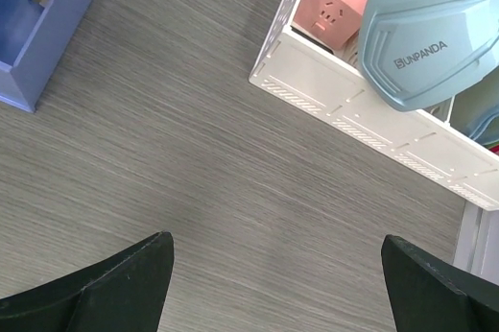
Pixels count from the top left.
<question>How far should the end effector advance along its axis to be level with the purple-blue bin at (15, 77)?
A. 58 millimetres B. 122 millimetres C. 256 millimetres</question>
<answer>B</answer>
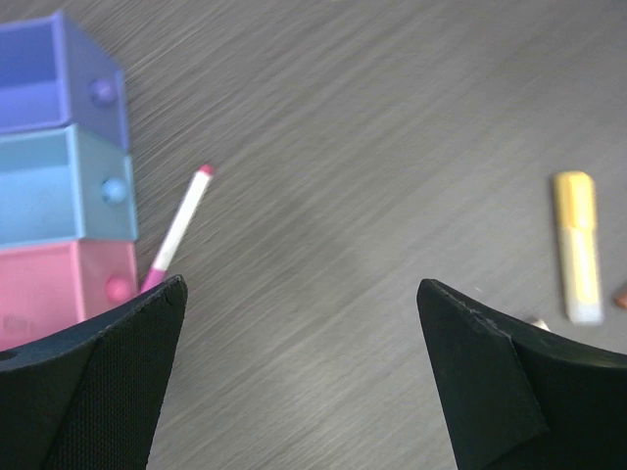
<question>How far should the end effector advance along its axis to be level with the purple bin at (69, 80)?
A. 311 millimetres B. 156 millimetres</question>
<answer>B</answer>
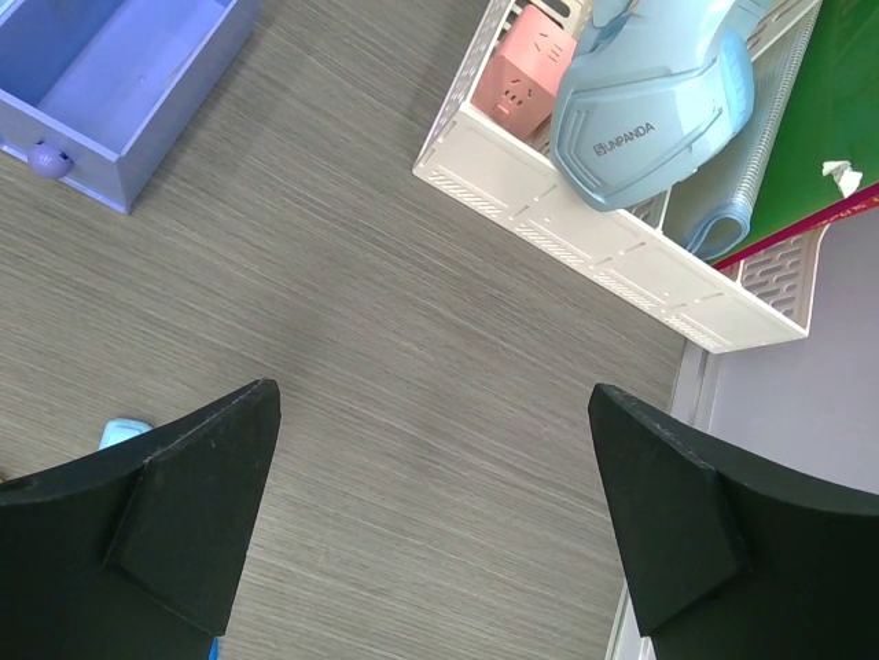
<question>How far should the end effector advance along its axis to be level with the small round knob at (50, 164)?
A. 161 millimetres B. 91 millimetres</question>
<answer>A</answer>
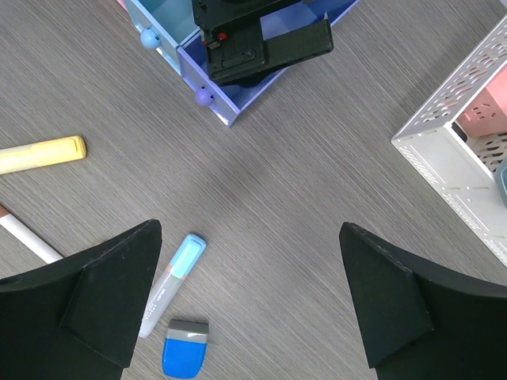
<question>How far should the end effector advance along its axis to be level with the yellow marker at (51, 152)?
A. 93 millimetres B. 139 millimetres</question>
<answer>B</answer>
